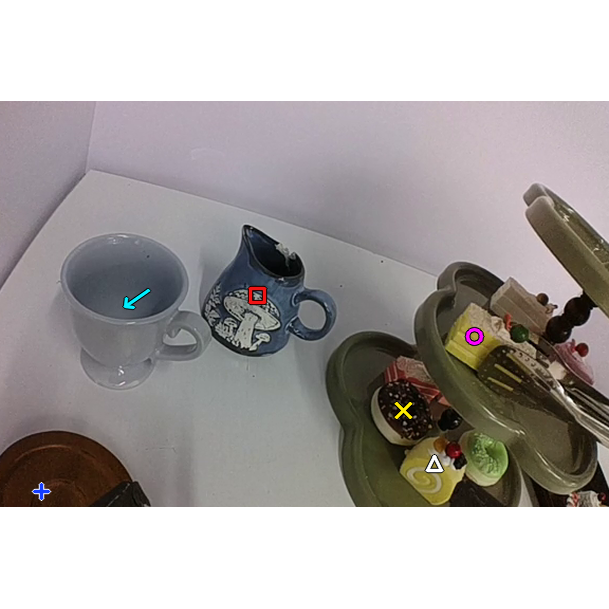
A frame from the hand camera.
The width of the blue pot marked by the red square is 113 mm.
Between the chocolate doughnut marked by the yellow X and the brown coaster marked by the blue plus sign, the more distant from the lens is the chocolate doughnut.
